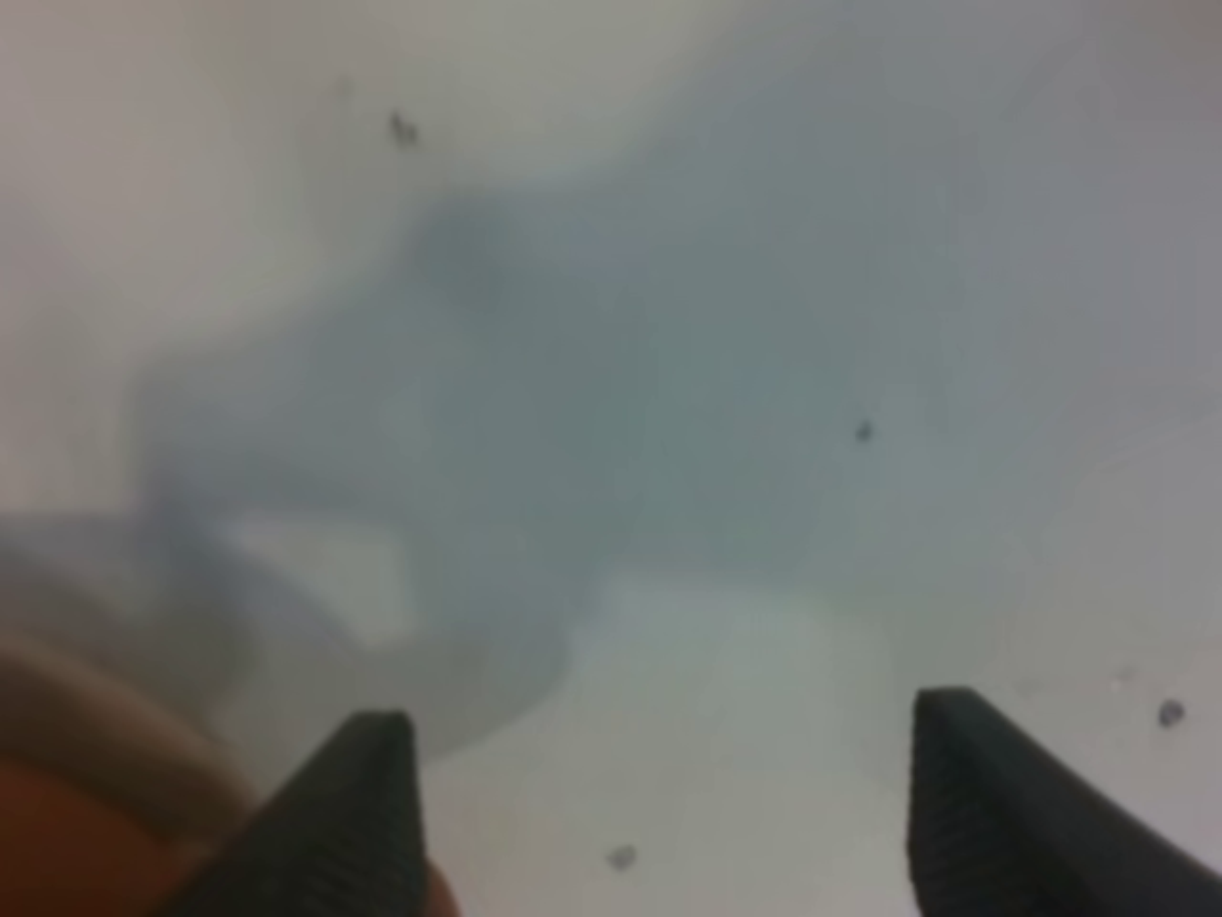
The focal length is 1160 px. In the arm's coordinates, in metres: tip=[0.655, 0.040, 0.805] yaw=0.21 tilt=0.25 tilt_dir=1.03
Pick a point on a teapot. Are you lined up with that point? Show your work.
Teapot: pixel (77, 812)
Where the gripper would land: (564, 600)
Offset right in the image ~ -0.065 m
Offset up in the image ~ -0.024 m
Image right, in the arm's axes = (cos(yaw), sin(yaw)) = (cos(0.21), sin(0.21)) = (0.978, 0.208)
Image up, in the arm's axes = (-sin(yaw), cos(yaw)) = (-0.208, 0.978)
Move = offset right * image right + offset up * image up = -0.065 * (0.978, 0.208) + (-0.024) * (-0.208, 0.978) = (-0.059, -0.037) m
Goal = tip + move = (0.655, 0.040) + (-0.059, -0.037) = (0.596, 0.003) m
Length of the move = sqrt((-0.059)**2 + (-0.037)**2) = 0.070 m
Lined up (within 0.02 m)? 0.070 >= 0.02, so no
